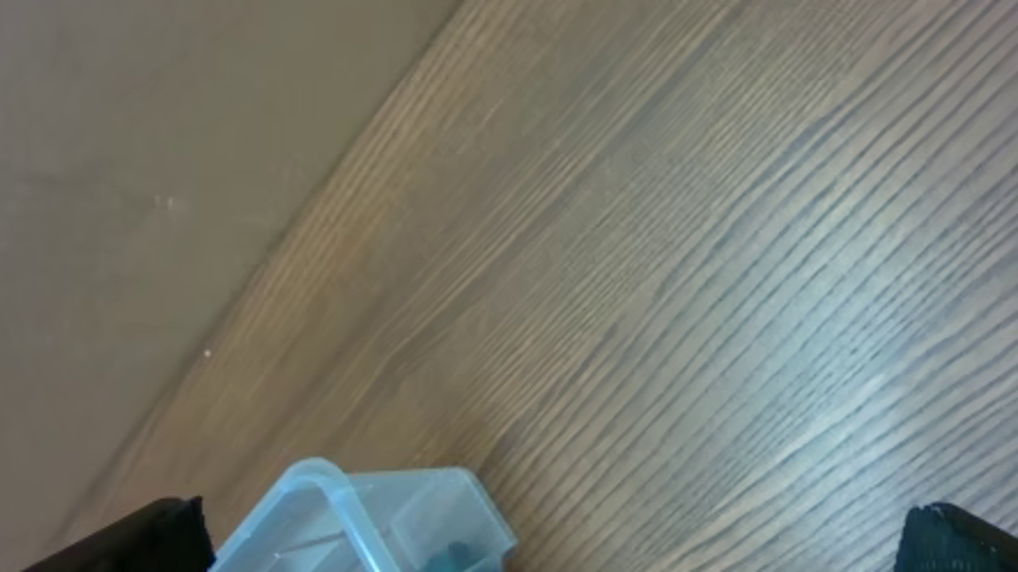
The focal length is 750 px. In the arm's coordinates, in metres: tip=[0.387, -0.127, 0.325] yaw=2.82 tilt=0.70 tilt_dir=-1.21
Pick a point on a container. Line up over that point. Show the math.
Container: pixel (361, 547)
Spot straight below the gripper: (855, 393)
Error right in the picture ≈ -0.216 m
Error up in the picture ≈ -0.076 m
Picture right, in the arm's axes = (cos(yaw), sin(yaw)) = (cos(2.82), sin(2.82)) = (-0.949, 0.316)
Picture up, in the arm's axes = (-sin(yaw), cos(yaw)) = (-0.316, -0.949)
Move = error right · picture right + error up · picture up = -0.216 · (-0.949, 0.316) + (-0.076) · (-0.316, -0.949) = (0.229, 0.004) m
Target = tip + move = (0.387, -0.127) + (0.229, 0.004) = (0.616, -0.123) m
Length of the move = √(0.229² + 0.004²) = 0.229 m
Already lined up (within 0.02 m)? 0.229 ≥ 0.02, so no
